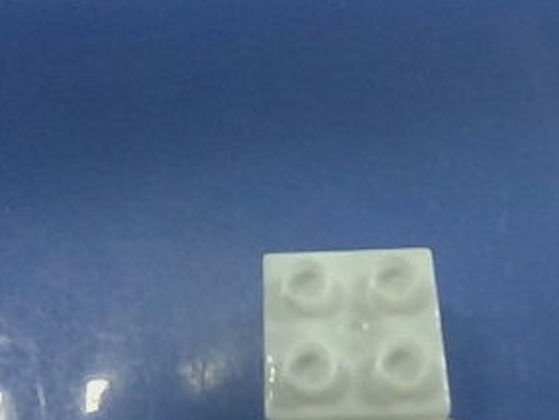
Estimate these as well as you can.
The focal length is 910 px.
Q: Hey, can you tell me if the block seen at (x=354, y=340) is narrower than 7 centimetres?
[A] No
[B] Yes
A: [B] Yes
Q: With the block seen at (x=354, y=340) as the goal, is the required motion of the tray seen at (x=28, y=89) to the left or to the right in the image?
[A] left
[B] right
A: [B] right
